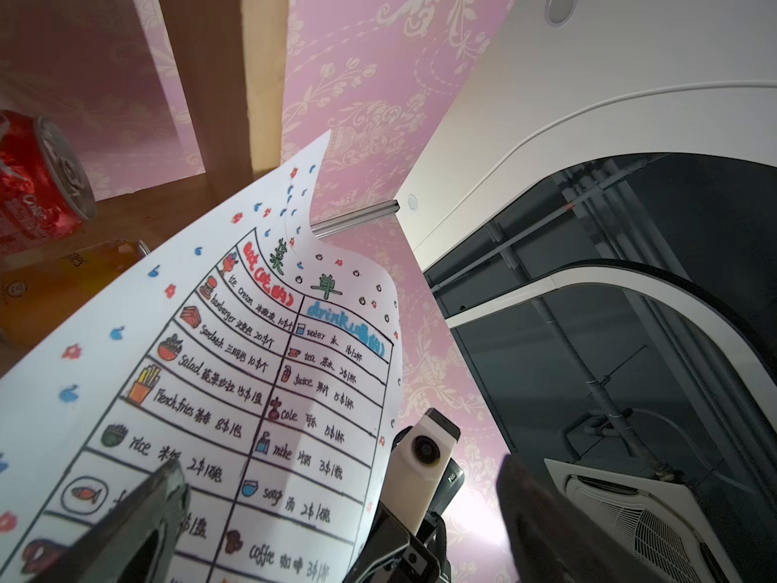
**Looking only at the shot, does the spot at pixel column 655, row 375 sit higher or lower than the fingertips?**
Higher.

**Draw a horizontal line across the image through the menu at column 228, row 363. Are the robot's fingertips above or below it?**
Below.

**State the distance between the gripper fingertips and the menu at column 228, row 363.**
8.8 cm.

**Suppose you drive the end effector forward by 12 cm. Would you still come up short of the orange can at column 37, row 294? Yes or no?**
Yes.

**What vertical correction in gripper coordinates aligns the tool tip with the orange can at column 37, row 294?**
3.3 cm down.

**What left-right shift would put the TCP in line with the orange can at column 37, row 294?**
23.9 cm to the left.

